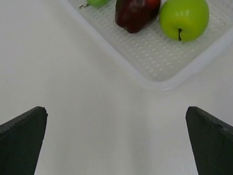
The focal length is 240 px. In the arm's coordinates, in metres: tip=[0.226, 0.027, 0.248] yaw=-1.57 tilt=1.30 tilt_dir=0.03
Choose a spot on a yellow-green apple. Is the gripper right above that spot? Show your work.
Yellow-green apple: at (183, 15)
Going straight down, the gripper lands at: (136, 155)
Error right in the picture: about 0.083 m
Error up in the picture: about 0.195 m
Picture right, in the arm's axes = (cos(yaw), sin(yaw)) = (cos(-1.57), sin(-1.57)) = (0.001, -1.000)
Picture up, in the arm's axes = (-sin(yaw), cos(yaw)) = (1.000, 0.001)
Move = error right * picture right + error up * picture up = 0.083 * (0.001, -1.000) + 0.195 * (1.000, 0.001) = (0.195, -0.083) m
New position = tip + move = (0.226, 0.027) + (0.195, -0.083) = (0.421, -0.056) m
Length of the move = sqrt(0.195^2 + (-0.083)^2) = 0.212 m
Lined up (within 0.02 m)? 0.212 >= 0.02, so no
